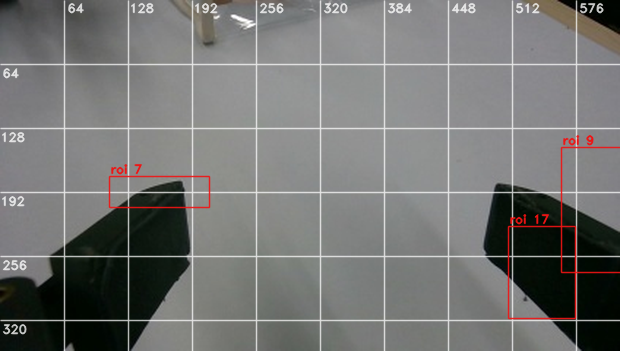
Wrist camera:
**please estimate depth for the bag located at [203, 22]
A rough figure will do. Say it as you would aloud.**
Twenty-four centimetres

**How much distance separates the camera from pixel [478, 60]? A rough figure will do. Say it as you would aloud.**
Twenty-eight centimetres

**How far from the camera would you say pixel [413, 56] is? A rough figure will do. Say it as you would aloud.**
Twenty-seven centimetres

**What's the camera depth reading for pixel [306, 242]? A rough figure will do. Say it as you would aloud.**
Seventeen centimetres

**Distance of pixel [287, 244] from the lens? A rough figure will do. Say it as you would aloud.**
Seventeen centimetres

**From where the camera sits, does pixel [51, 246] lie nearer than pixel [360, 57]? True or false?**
True

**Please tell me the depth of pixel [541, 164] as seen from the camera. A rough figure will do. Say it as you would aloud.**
Twenty-two centimetres

